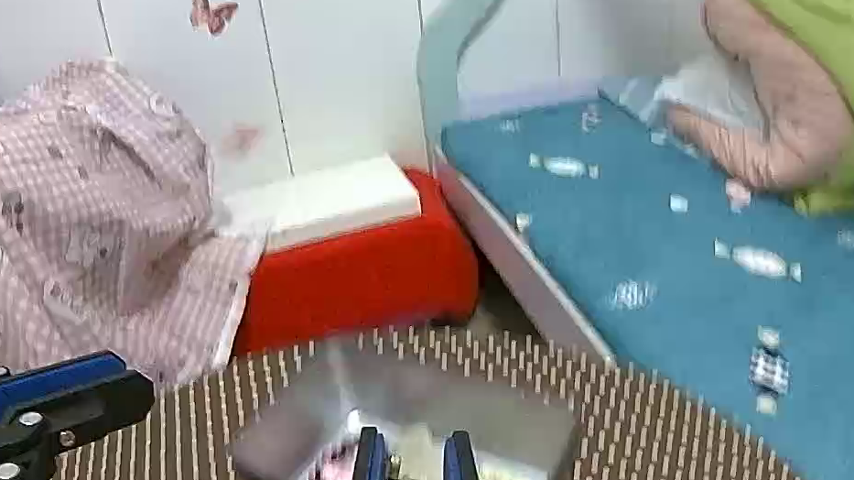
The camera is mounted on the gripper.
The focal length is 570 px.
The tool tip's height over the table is 15.7 centimetres.
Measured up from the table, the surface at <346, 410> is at 1.8 centimetres.
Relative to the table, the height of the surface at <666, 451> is 0.0 centimetres.
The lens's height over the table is 26.2 centimetres.
